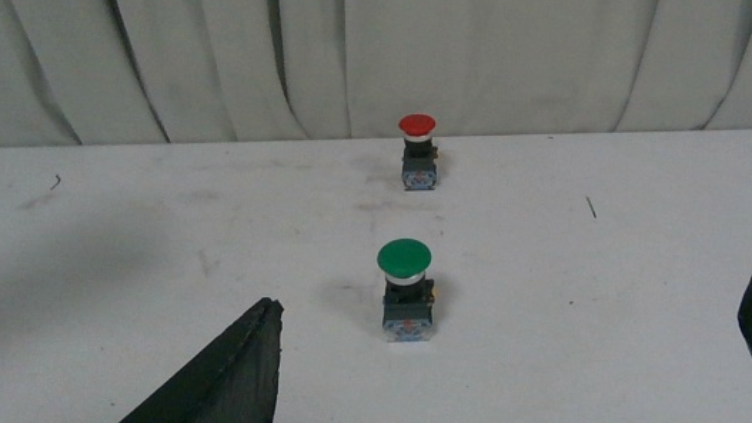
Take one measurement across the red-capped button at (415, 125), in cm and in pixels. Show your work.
Physical size ≈ 3.6 cm
Edges: (398, 125), (434, 125)
Size in pixels = 434 - 398 = 36 px
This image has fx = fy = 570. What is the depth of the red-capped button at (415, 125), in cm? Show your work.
Distance from the camera = focal length · physical size / size in pixels = 570 · 3.6 / 36 = 57.0 cm
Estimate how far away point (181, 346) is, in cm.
43.0
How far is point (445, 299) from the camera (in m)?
0.471
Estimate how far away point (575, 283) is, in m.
0.486
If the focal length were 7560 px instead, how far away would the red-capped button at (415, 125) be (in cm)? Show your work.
Distance from the camera = focal length · physical size / size in pixels = 7560 · 3.6 / 36 = 756.0 cm
